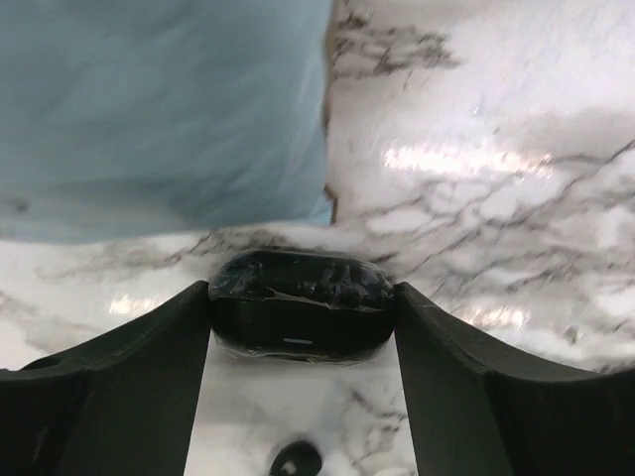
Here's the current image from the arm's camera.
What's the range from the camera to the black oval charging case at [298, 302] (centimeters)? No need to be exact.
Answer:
About 13 centimeters.
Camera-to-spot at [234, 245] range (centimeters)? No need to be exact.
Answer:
About 15 centimeters.
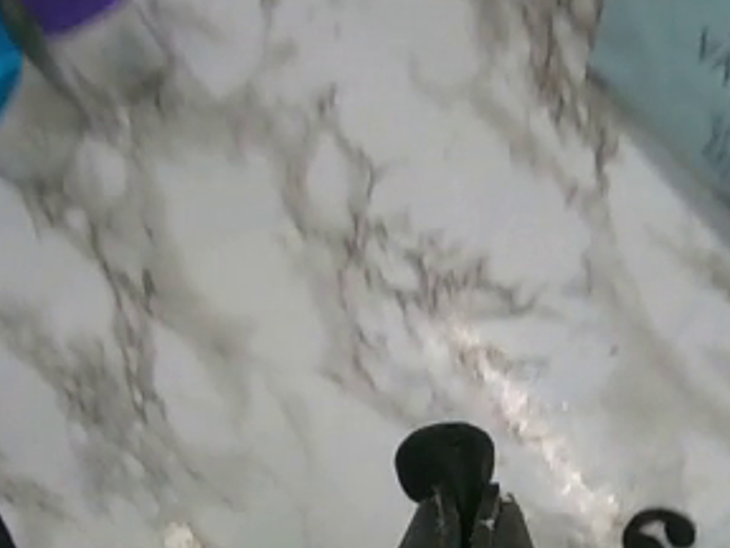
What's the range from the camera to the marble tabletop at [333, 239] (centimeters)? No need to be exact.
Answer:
About 44 centimeters.
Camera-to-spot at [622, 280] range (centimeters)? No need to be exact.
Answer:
About 40 centimeters.
